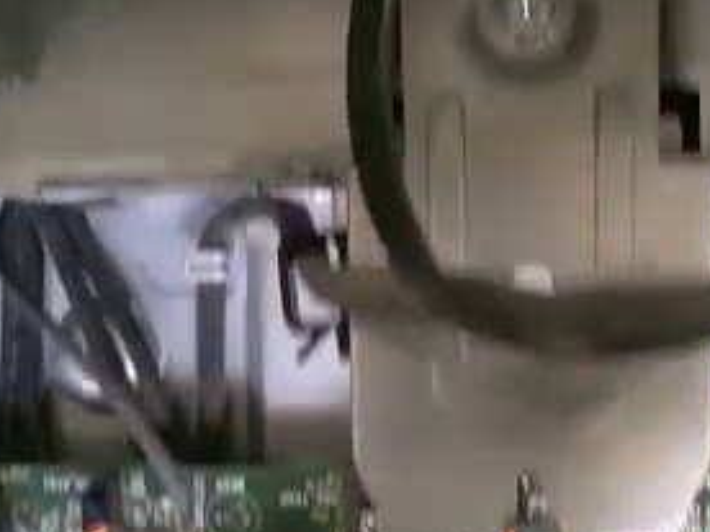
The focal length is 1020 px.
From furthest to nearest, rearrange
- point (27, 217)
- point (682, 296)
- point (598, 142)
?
point (27, 217)
point (598, 142)
point (682, 296)

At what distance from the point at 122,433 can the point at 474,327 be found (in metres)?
0.15

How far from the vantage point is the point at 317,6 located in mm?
142

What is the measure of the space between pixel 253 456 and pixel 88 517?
41 mm

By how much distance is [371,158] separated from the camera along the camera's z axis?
10.8cm

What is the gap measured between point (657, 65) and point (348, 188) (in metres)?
0.04

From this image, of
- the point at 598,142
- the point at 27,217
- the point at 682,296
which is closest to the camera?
the point at 682,296

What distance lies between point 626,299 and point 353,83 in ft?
0.12

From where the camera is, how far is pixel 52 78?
0.474 ft

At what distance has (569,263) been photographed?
13.8 centimetres

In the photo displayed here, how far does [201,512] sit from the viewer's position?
0.23 meters

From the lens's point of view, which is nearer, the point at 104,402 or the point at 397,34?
the point at 397,34

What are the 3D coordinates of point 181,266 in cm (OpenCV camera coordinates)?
(-4.2, 0.0, 24.2)

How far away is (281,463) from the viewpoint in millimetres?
239

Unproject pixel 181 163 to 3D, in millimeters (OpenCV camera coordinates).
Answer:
(-25, -15, 145)

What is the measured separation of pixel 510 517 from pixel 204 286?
0.391 feet

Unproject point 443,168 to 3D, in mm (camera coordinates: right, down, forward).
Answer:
(12, -13, 139)

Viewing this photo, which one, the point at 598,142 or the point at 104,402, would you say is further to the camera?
the point at 104,402

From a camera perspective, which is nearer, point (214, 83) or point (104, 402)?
point (214, 83)

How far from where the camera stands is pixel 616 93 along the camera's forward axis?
139 millimetres

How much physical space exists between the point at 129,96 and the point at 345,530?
0.12 meters

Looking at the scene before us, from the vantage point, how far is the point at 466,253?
139 mm

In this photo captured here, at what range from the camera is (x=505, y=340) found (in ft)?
0.39
